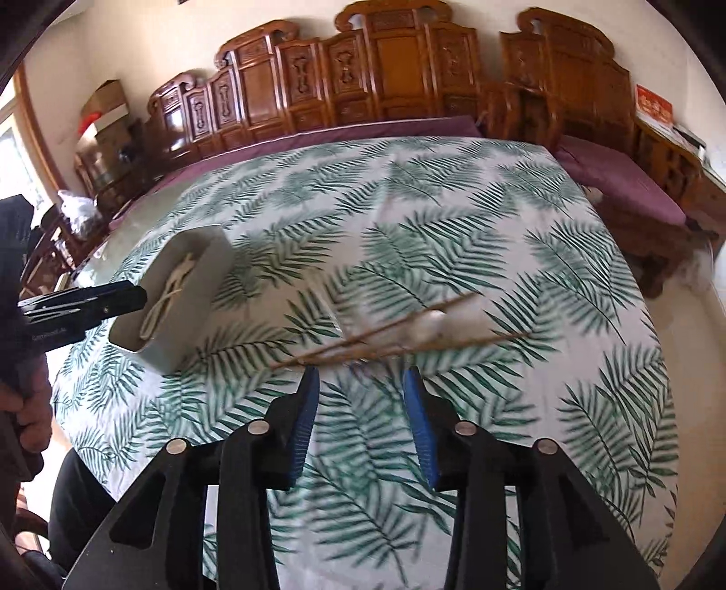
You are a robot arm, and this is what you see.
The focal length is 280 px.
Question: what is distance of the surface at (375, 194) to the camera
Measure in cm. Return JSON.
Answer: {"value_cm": 40.8}

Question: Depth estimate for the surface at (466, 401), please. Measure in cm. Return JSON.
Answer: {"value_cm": 20.0}

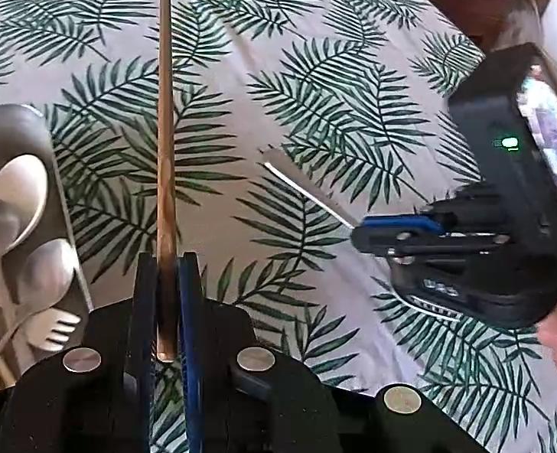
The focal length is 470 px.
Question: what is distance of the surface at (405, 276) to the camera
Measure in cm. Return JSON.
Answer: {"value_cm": 24.4}

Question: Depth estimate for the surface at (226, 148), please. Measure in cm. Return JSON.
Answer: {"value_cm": 35.0}

